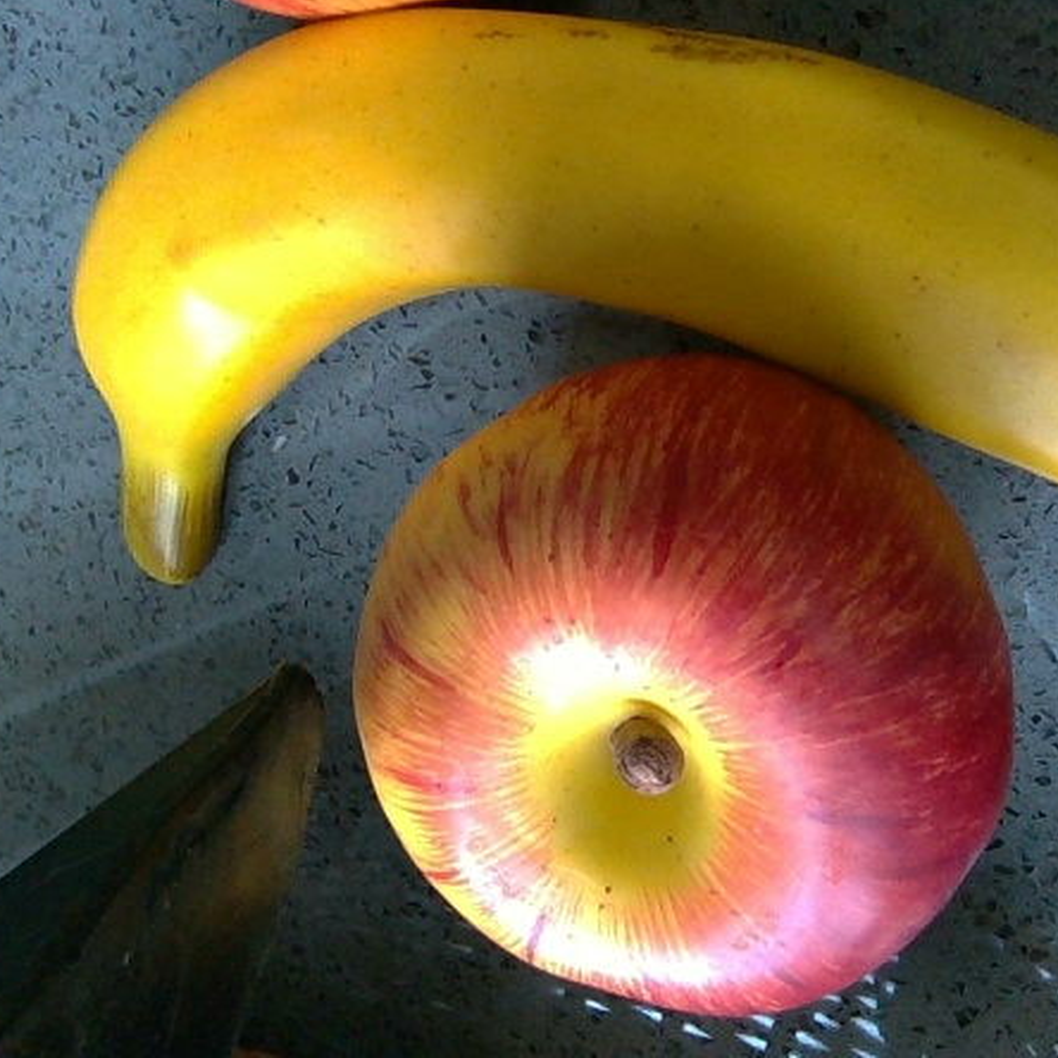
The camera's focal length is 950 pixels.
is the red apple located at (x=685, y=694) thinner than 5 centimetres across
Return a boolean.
false
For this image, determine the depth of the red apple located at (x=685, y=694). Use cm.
8.9
